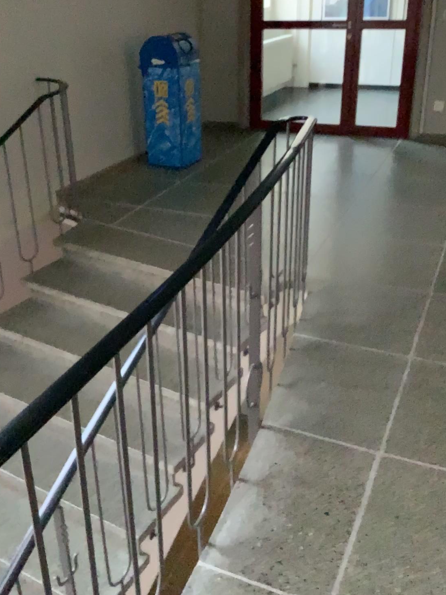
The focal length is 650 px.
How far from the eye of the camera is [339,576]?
6.19ft

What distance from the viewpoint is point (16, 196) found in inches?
173

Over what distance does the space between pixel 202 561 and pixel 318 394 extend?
3.06ft

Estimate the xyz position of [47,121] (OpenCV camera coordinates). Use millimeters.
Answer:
(-1302, -1308, 4712)

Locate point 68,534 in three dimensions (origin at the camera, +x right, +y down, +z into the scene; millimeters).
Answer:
(-655, 1003, 2809)

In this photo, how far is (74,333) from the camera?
3.94 metres

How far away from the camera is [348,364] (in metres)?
2.86

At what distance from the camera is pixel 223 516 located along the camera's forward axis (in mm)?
2097

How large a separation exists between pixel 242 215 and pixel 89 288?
2085 millimetres

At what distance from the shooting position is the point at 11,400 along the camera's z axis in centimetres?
373

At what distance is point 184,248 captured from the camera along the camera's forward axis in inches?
159

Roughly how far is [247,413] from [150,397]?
0.42 m

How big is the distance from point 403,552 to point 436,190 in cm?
353

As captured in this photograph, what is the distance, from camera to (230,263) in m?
2.72

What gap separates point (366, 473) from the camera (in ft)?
7.40

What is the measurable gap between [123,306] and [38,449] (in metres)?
1.00

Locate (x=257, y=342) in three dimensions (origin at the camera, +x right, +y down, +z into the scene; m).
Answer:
(0.12, 0.16, 2.35)

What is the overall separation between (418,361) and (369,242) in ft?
4.50
